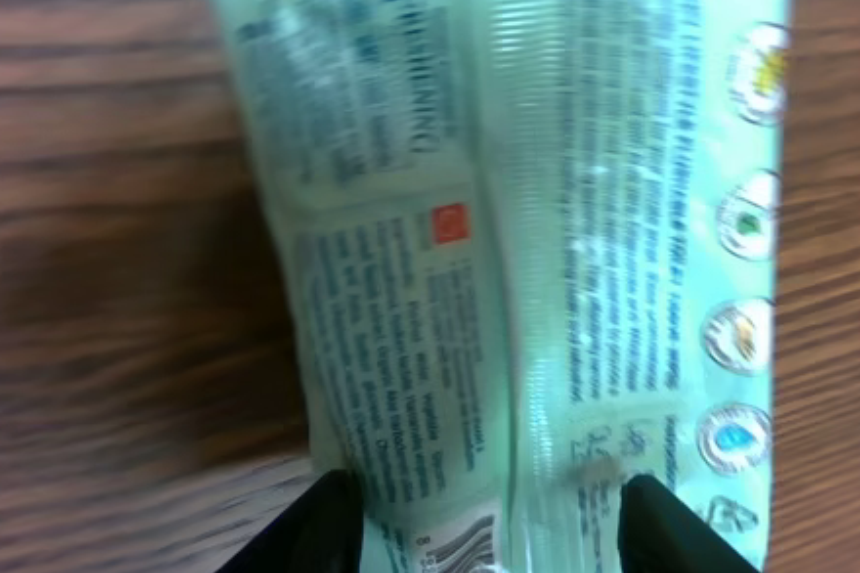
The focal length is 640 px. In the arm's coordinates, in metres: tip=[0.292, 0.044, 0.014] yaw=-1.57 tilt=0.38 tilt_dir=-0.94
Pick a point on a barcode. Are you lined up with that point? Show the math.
Barcode: at (466, 572)
Where the gripper would land: (482, 483)
Error right in the image ~ -0.003 m
Error up in the image ~ -0.015 m
Image right, in the arm's axes = (cos(yaw), sin(yaw)) = (cos(-1.57), sin(-1.57)) = (0.001, -1.000)
Image up, in the arm's axes = (-sin(yaw), cos(yaw)) = (1.000, 0.001)
Move = error right * image right + error up * image up = -0.003 * (0.001, -1.000) + (-0.015) * (1.000, 0.001) = (-0.015, 0.003) m
New position = tip + move = (0.292, 0.044) + (-0.015, 0.003) = (0.277, 0.047) m
Length of the move = sqrt((-0.015)**2 + 0.003**2) = 0.015 m
Lined up (within 0.02 m)? 0.015 < 0.02, so yes
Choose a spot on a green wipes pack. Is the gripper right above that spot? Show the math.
Green wipes pack: at (513, 77)
Where the gripper would land: (482, 483)
Error right in the image ~ 0.005 m
Error up in the image ~ 0.063 m
Image right, in the arm's axes = (cos(yaw), sin(yaw)) = (cos(-1.57), sin(-1.57)) = (0.001, -1.000)
Image up, in the arm's axes = (-sin(yaw), cos(yaw)) = (1.000, 0.001)
Move = error right * image right + error up * image up = 0.005 * (0.001, -1.000) + 0.063 * (1.000, 0.001) = (0.063, -0.005) m
New position = tip + move = (0.292, 0.044) + (0.063, -0.005) = (0.355, 0.039) m
Length of the move = sqrt(0.063**2 + (-0.005)**2) = 0.063 m
Lined up (within 0.02 m)? 0.063 >= 0.02, so no
